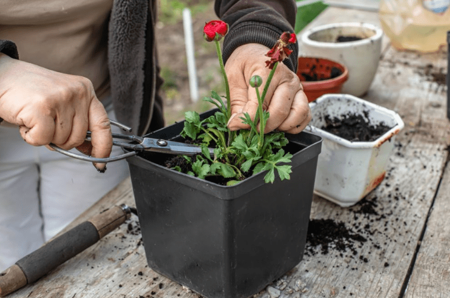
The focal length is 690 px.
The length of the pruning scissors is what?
16.8 cm
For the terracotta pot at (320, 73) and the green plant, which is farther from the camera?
The terracotta pot
